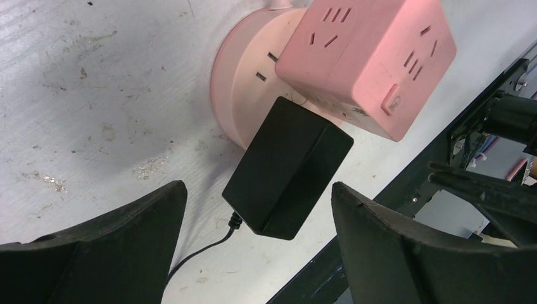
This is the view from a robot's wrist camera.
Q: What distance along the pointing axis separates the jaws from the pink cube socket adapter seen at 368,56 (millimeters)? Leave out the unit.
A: 22
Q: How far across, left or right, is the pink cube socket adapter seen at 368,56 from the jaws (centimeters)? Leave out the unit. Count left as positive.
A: -5
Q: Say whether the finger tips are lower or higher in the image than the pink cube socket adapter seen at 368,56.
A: lower
